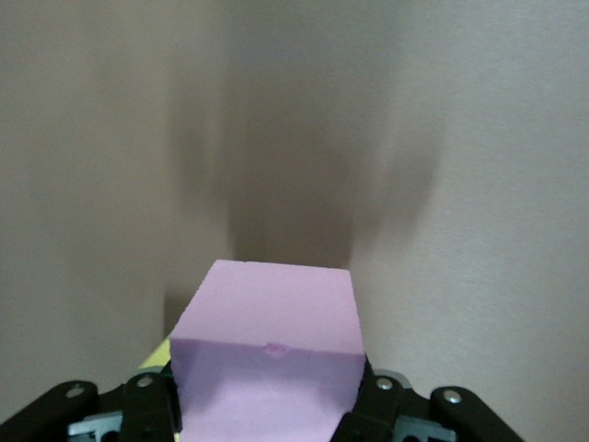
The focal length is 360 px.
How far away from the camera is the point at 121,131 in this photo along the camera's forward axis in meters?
0.218

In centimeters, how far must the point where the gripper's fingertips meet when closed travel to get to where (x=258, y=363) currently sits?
5.7

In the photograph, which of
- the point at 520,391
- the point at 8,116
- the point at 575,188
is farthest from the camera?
the point at 8,116

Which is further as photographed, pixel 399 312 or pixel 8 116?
pixel 8 116

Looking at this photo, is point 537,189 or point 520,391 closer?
point 537,189

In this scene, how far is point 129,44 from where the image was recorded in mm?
204

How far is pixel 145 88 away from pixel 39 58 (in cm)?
7.8

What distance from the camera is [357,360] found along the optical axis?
0.109 m

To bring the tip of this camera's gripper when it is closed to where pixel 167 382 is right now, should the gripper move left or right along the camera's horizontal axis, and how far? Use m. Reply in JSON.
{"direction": "left", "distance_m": 0.033}

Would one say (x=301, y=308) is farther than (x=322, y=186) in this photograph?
No

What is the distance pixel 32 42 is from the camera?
220mm

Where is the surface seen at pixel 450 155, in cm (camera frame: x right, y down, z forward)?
(7.5, -3.4, 17.4)

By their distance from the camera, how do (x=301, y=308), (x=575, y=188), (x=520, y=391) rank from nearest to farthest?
(x=301, y=308) → (x=575, y=188) → (x=520, y=391)

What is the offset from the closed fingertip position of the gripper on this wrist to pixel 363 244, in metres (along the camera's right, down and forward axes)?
(0.046, -0.052, 0.031)

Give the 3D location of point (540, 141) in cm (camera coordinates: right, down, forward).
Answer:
(11.2, -3.8, 16.2)

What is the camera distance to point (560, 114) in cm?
15.8

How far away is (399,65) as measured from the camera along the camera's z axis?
17.1cm

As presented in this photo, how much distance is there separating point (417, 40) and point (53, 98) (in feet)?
0.721

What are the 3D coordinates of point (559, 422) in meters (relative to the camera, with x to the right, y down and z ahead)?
(0.139, 0.105, 0.188)

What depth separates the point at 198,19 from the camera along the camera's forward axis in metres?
0.191

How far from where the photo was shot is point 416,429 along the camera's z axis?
0.102 metres

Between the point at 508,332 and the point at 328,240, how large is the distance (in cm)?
10.6

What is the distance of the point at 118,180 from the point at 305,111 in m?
0.128

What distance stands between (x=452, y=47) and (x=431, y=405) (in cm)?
15.1

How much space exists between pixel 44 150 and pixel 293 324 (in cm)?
22.0

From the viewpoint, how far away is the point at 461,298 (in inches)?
7.37

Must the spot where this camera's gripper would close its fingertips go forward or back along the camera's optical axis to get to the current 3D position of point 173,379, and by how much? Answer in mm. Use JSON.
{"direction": "back", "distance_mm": 45}
